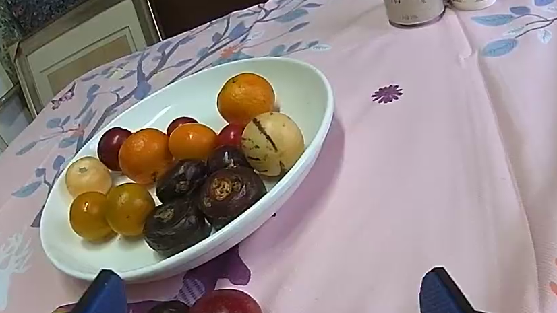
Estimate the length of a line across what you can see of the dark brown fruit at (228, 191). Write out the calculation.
True span: about 4.0 cm
Edge pixels: (202, 213), (254, 171)
Apparent span = sqrt((254 - 202)^2 + (213 - 171)^2) = 67 px
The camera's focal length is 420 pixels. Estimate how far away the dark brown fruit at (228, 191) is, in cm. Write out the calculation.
Depth = focal length * true span / apparent span = 420 * 4.0 / 67 = 25.1 cm
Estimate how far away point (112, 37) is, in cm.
122.6
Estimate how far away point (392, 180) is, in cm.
25.3
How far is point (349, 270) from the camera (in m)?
0.21
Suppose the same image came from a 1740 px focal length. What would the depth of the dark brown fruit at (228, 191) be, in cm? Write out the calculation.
Depth = focal length * true span / apparent span = 1740 * 4.0 / 67 = 103.9 cm
